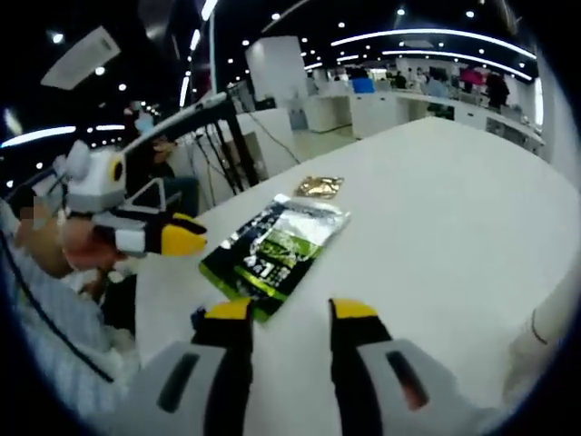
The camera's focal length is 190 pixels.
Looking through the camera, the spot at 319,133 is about 3210 mm away.
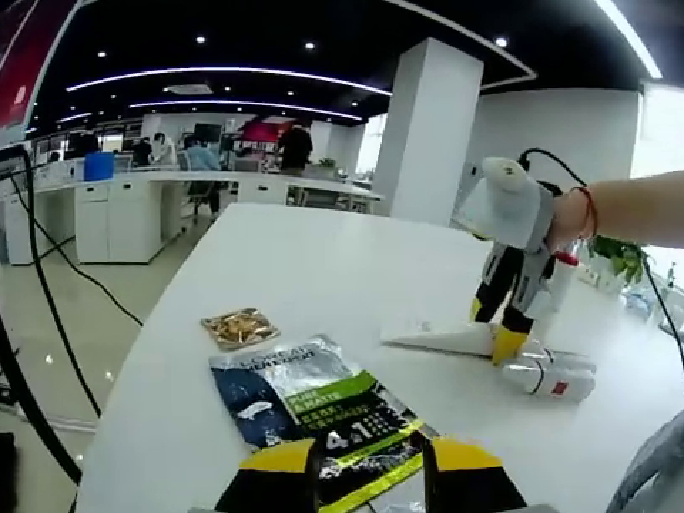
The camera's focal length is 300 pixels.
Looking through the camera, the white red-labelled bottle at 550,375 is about 215 mm away.
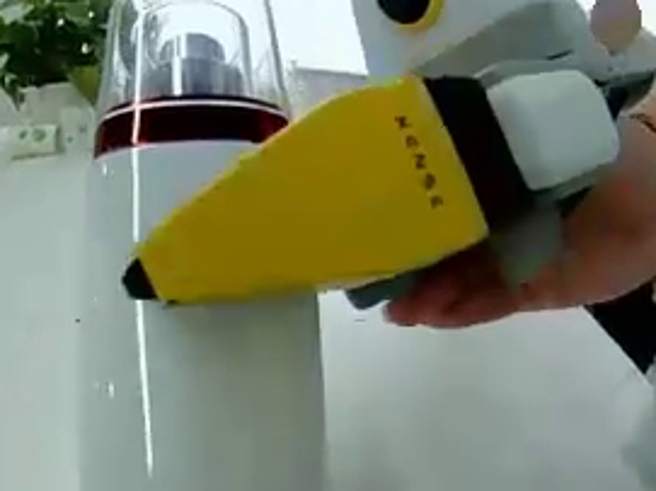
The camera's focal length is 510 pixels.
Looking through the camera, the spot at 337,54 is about 2208 mm away.
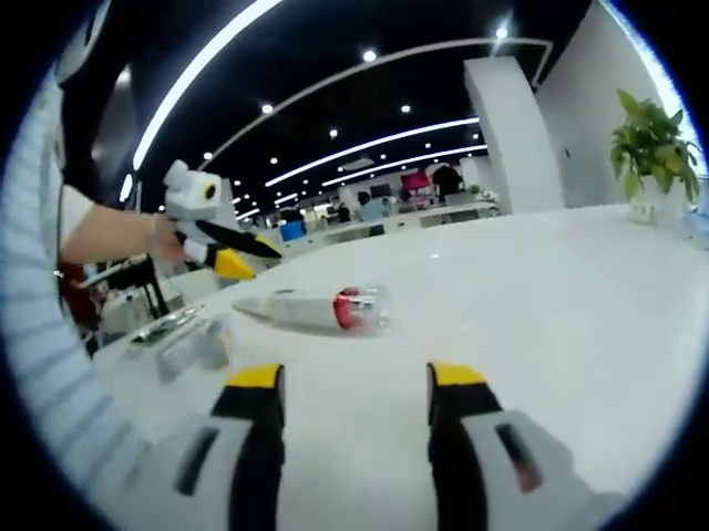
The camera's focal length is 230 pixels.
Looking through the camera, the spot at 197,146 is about 2956 mm away.
